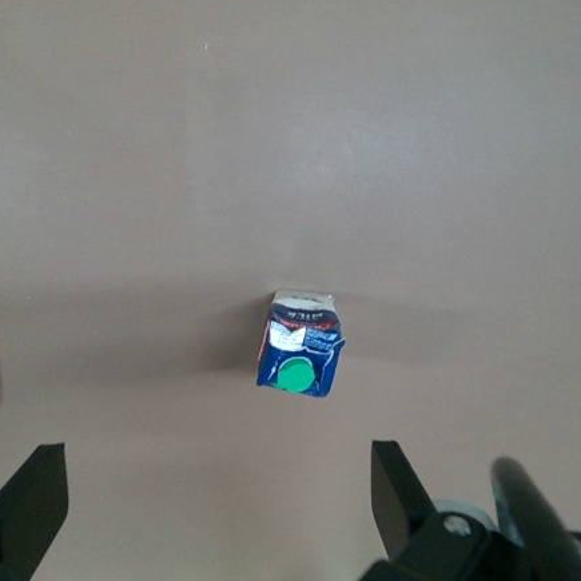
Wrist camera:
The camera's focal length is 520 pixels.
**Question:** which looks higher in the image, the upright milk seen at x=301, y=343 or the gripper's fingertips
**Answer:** the upright milk seen at x=301, y=343

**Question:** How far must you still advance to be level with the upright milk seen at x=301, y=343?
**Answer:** 299 millimetres

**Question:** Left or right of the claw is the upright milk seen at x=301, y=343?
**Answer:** right

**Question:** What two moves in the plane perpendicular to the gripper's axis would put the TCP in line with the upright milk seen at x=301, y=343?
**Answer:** 57 millimetres to the right and 48 millimetres down

